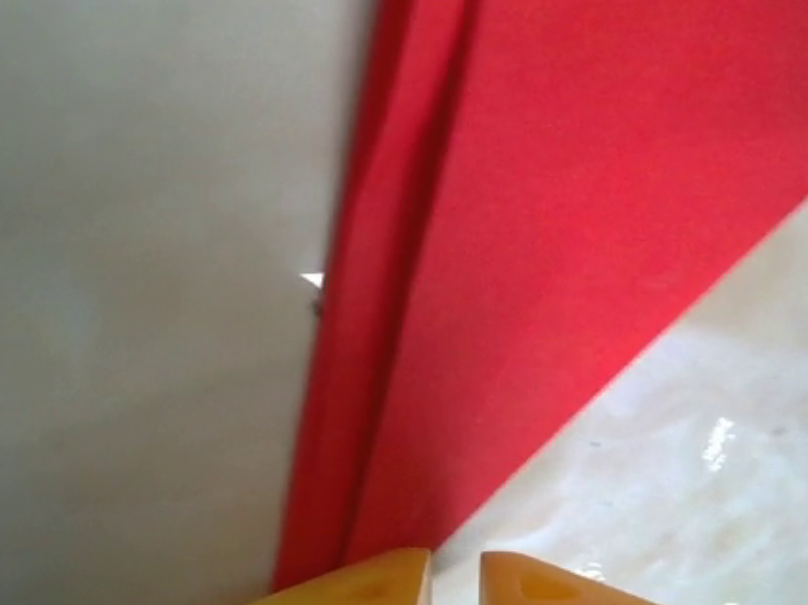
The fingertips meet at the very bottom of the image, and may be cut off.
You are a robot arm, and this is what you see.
- The paper at (x=655, y=133) is the target. How far do I shift sideways and vertically to align?
1: 2.3 cm to the right; 5.2 cm down
2: 2.3 cm to the left; 5.2 cm down
3: 2.3 cm to the left; 5.2 cm up
4: 2.3 cm to the right; 5.2 cm up
- 4
- How deep is the paper at (x=655, y=133) relative to the fingertips, in the gripper's pointing direction?
1: 3.6 cm
2: 1.9 cm
- 2
